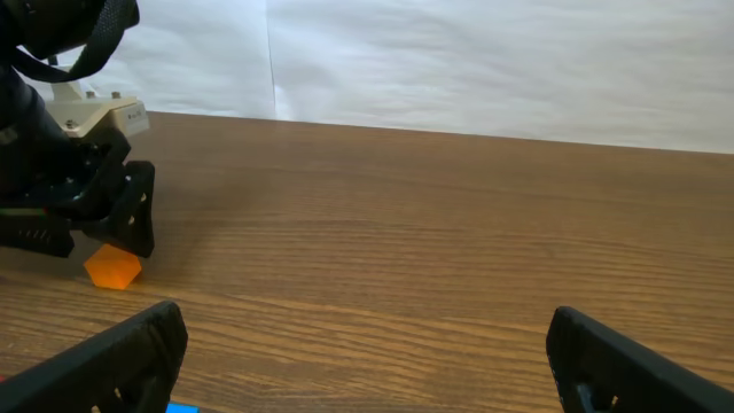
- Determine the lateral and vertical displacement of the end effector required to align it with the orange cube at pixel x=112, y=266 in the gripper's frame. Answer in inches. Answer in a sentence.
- Aligning the claw with the orange cube at pixel x=112, y=266 in the gripper's own frame takes 8.4in to the left and 4.5in down.
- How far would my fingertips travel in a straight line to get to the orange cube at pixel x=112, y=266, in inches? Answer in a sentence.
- The distance from the fingertips to the orange cube at pixel x=112, y=266 is 11.7in.
